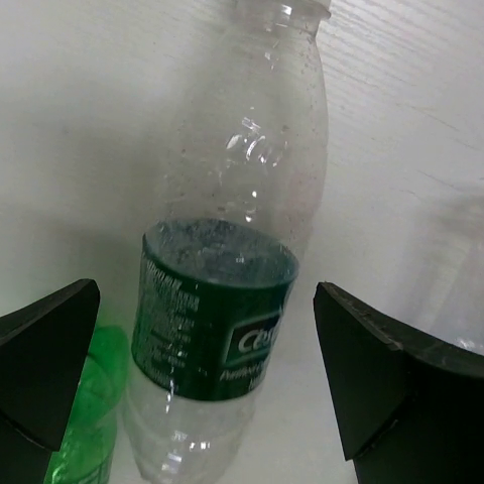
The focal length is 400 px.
Listing the label located at [204, 333] and the green bottle located at [83, 459] by position from left to right, someone accidentally reversed the order. Which ended up last, the green bottle located at [83, 459] or the label located at [204, 333]? Answer: The green bottle
As a shutter curtain closes across the frame starting from the left, which is hidden last, the label located at [204, 333] or the green bottle located at [83, 459]? Answer: The label
If detections are sorted by top-left-origin y in ascending order, which comes first, the green bottle located at [83, 459] or the label located at [204, 333]? Answer: The label
